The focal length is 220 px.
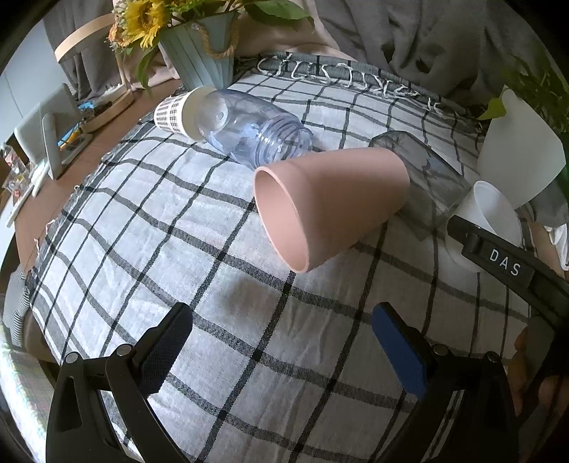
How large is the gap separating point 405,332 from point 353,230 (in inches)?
2.75

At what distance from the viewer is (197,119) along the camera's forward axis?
0.657 feet

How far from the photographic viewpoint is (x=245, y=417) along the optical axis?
0.359 feet

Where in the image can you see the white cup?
(493,214)

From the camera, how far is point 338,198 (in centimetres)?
11.5

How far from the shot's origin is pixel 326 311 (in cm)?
14.5

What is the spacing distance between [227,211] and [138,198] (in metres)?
0.12

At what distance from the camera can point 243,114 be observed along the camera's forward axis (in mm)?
170

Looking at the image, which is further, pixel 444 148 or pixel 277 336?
pixel 444 148

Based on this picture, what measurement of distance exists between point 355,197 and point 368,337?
0.10 metres

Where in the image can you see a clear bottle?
(245, 132)

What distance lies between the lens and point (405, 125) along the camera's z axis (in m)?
0.26

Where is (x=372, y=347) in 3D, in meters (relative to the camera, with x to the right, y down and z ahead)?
(0.063, 0.074, 0.130)

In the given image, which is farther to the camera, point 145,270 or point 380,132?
point 380,132

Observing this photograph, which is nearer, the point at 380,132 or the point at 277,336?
the point at 277,336

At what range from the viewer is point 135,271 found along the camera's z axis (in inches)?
6.39

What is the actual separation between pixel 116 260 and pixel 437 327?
0.956 ft

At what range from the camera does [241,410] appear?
0.11 metres

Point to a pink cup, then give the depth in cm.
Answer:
(326, 203), 11.2 cm

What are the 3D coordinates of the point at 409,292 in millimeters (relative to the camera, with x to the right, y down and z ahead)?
(100, 40, 148)
